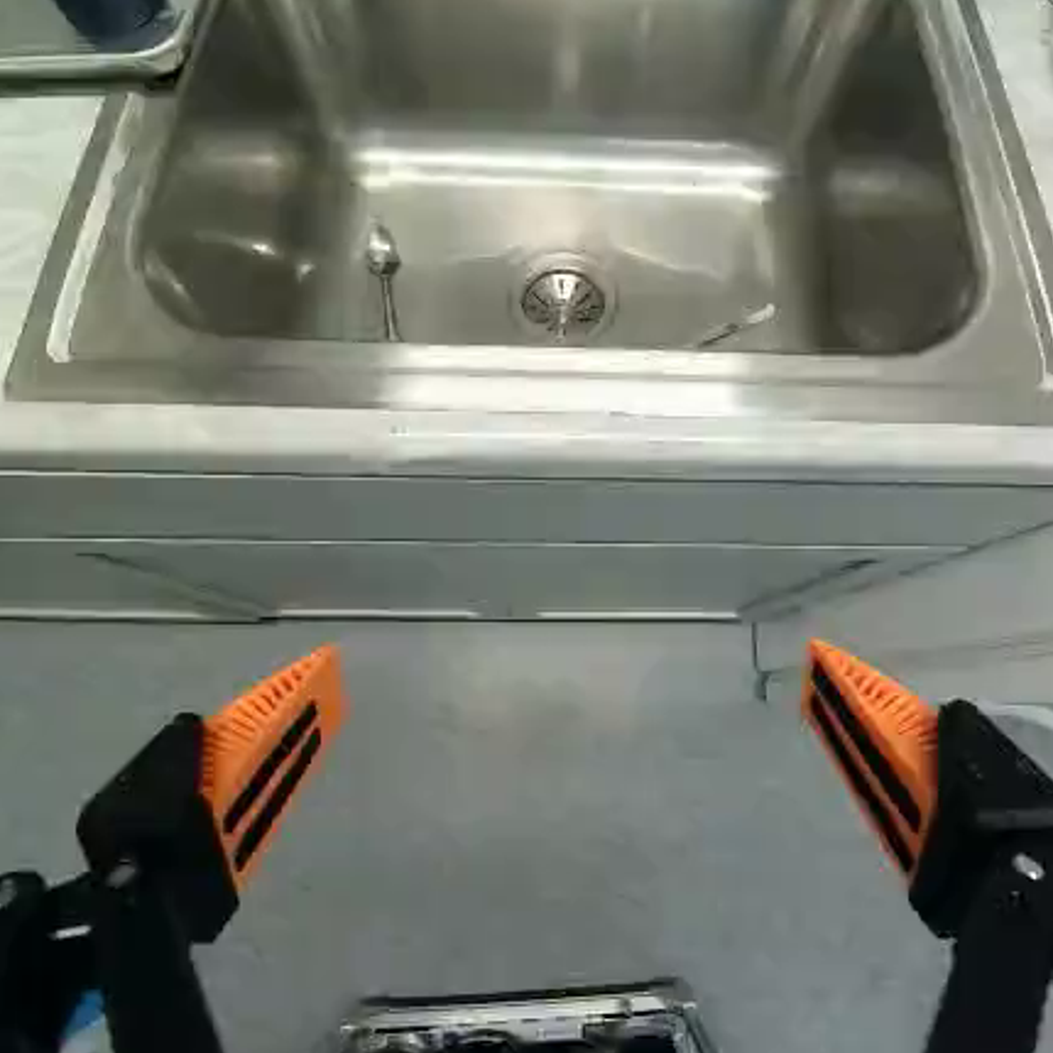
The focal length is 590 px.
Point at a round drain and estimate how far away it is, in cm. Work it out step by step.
Position in the image: (564, 304)
Edge pixels: (535, 272), (588, 336)
Apparent size = sqrt((588 - 535)**2 + (336 - 272)**2) = 83 px
Real size ~ 9.1 cm
Depth = focal length * real size / apparent size = 590 * 9.1 / 83 = 64.7 cm
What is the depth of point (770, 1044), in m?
0.992
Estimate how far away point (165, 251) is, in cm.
37.6
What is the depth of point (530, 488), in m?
0.364
